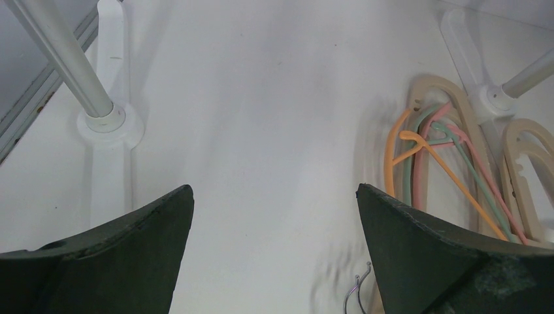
the spot at (469, 160) rearward offset from the spot at (16, 223): 102 mm.
the spot at (38, 49) rearward offset from the spot at (215, 203): 65 mm.
spatial distance the spot at (469, 160) to the spot at (200, 229): 343 mm.
viewer distance to the spot at (152, 130): 321 mm.
the spot at (272, 174) camera depth: 318 mm.
measured distance the spot at (215, 203) to the spot at (16, 223): 183 mm.
the spot at (200, 229) distance to camera: 282 mm.
